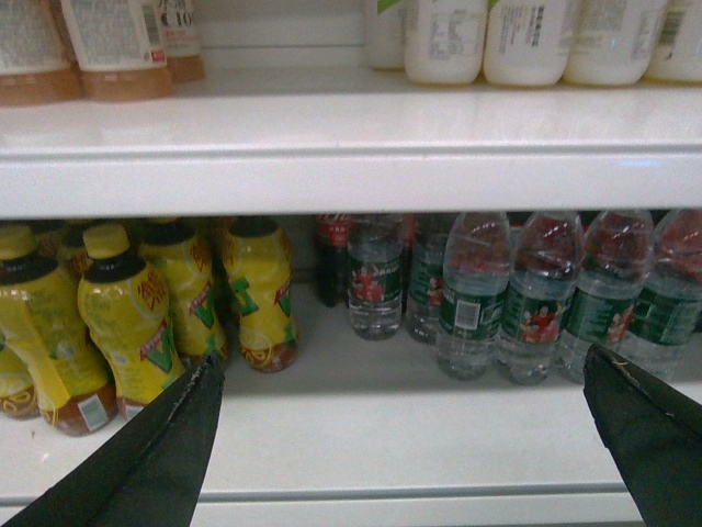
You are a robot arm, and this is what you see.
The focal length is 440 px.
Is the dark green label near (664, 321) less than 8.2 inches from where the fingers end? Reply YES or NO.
NO
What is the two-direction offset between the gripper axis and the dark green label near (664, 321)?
right: 11.2 inches, down: 7.2 inches
